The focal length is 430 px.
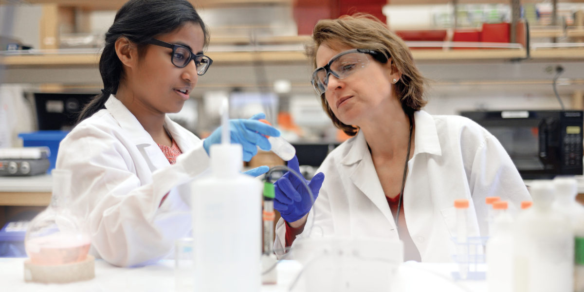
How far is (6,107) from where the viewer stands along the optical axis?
291 cm

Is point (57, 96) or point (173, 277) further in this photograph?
point (57, 96)

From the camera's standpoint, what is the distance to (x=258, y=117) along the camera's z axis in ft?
3.32

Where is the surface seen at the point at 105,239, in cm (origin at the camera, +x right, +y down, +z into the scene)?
(-43, 21, 99)

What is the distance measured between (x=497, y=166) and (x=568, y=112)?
1.13m

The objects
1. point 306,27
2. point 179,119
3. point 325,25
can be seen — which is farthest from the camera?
point 179,119

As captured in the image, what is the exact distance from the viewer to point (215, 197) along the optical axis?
62 centimetres

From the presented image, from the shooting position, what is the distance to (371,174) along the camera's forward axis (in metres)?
1.59

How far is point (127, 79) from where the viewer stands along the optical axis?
141 cm

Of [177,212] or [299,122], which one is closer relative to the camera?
[177,212]

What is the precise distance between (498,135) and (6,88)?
3.18 metres

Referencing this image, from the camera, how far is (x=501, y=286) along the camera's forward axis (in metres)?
0.70

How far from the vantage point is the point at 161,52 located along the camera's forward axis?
130cm

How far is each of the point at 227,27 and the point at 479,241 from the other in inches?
97.9

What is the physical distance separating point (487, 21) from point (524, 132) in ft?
2.42

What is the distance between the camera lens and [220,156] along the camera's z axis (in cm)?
63

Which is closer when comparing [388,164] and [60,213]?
[60,213]

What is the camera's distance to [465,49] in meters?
2.43

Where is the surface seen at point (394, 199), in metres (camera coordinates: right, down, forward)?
(0.38, 0.20, 1.58)

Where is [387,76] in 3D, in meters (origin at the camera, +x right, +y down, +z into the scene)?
(0.36, -0.27, 1.64)

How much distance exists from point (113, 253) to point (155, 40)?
0.65m

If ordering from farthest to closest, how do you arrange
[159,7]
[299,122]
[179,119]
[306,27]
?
[299,122], [179,119], [306,27], [159,7]

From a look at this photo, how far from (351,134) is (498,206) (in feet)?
3.81
